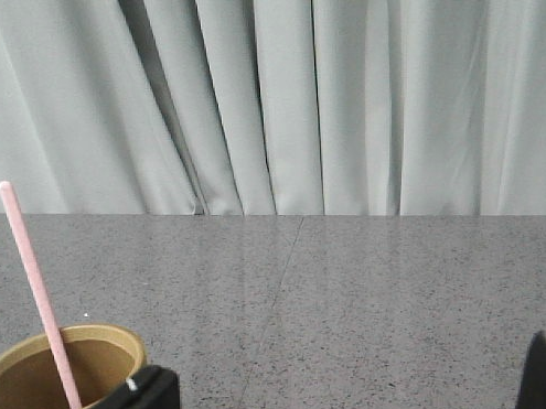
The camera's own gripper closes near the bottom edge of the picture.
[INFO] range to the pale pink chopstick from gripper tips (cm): 26.4
